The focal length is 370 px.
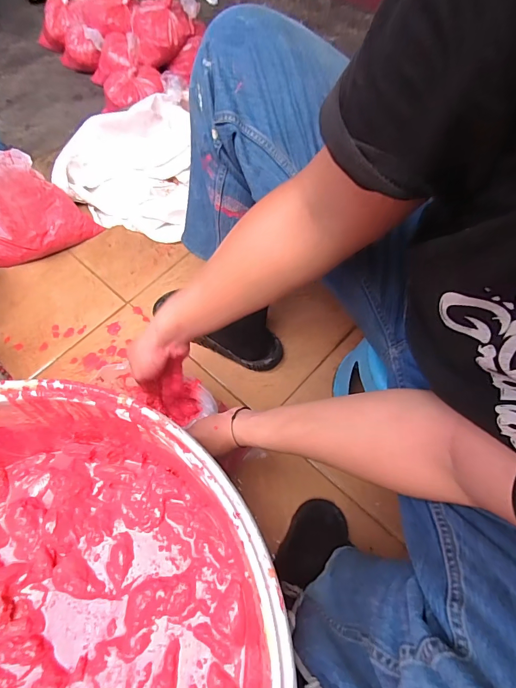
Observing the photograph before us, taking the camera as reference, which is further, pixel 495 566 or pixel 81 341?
pixel 81 341

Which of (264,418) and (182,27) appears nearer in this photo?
(264,418)

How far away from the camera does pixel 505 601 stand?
0.224 m

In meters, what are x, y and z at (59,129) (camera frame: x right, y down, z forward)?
(-0.566, -0.598, 1.030)

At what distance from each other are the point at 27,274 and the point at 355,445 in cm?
76.0

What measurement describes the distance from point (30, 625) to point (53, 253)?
680 mm

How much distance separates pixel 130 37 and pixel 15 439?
1025 mm

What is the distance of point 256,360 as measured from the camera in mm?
701

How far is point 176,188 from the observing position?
0.892m

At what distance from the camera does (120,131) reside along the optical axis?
86.2 centimetres

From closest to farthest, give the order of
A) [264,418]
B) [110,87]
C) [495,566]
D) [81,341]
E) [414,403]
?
[495,566], [414,403], [264,418], [81,341], [110,87]

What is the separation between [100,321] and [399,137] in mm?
654

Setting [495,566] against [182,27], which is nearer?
[495,566]

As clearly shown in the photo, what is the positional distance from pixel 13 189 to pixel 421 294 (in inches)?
29.40

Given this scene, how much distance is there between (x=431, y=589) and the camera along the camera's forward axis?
25.5cm

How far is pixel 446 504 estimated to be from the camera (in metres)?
0.305

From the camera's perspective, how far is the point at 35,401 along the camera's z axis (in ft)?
1.225

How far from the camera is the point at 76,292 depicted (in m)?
0.759

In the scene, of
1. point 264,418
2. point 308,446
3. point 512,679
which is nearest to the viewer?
point 512,679

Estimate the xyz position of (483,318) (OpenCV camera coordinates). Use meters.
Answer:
(0.138, -0.014, 0.255)

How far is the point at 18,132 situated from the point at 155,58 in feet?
1.455

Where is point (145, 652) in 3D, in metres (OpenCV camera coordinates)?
(-0.136, 0.370, 0.405)

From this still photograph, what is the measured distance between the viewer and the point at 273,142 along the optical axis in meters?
0.424
